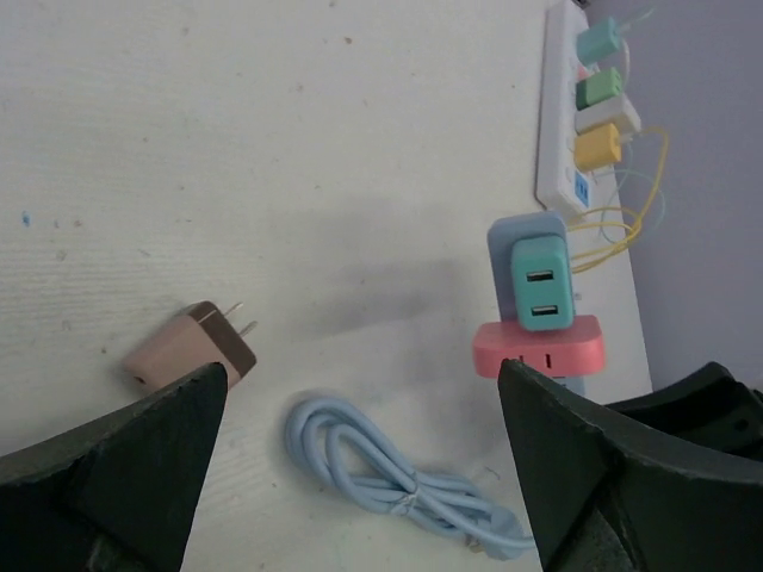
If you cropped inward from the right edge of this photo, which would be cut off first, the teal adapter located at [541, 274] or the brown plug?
the teal adapter

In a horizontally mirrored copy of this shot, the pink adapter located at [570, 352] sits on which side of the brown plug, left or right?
left

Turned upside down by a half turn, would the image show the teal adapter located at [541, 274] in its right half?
no

